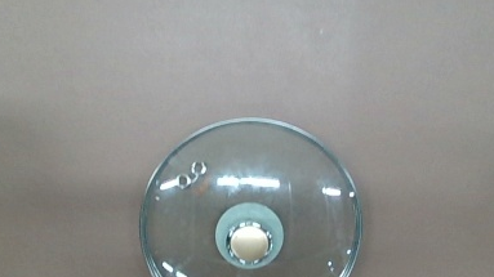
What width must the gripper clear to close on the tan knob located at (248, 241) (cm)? That'd be about 3.8 centimetres.
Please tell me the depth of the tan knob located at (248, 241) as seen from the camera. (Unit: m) Somewhere near 0.494 metres.
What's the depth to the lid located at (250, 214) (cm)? 51.2 centimetres, roughly.
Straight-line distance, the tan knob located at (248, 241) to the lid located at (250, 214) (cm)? Just about 3.2 centimetres.
